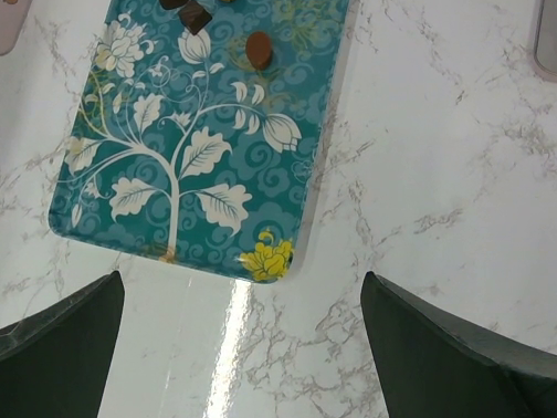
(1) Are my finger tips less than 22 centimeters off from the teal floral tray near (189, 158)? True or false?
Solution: false
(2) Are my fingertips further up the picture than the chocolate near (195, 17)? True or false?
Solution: false
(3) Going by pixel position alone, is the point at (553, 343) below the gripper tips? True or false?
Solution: true
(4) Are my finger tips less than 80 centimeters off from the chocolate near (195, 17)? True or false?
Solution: true
